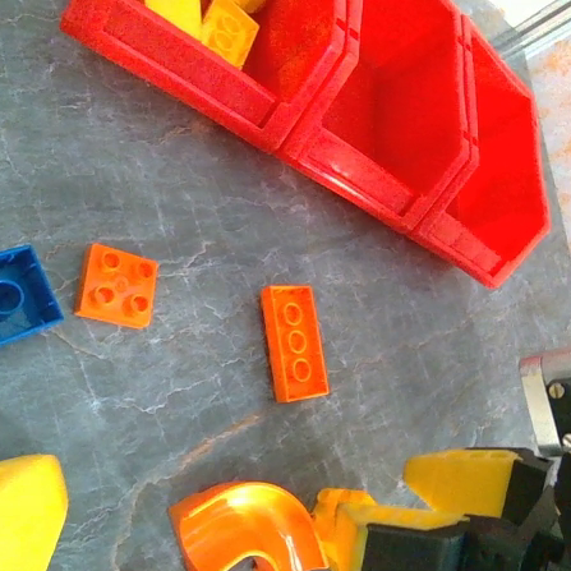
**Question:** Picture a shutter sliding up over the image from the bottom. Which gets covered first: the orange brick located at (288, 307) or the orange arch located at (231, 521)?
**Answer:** the orange arch

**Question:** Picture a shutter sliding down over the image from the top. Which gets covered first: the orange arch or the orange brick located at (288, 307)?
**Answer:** the orange brick

